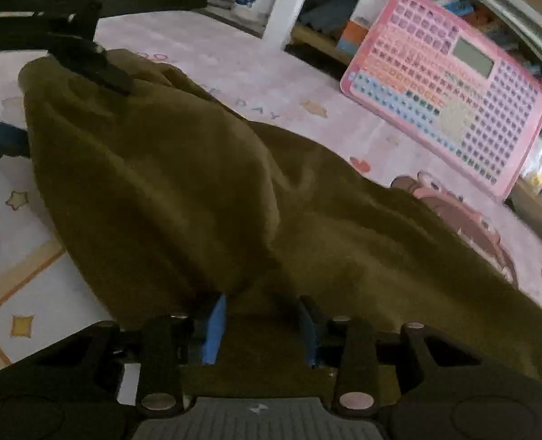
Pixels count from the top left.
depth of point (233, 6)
0.572 metres.
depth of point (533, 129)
0.397 metres.
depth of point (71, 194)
0.128 metres.
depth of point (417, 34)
0.413 metres.
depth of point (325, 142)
0.332 metres.
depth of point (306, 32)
0.508 metres.
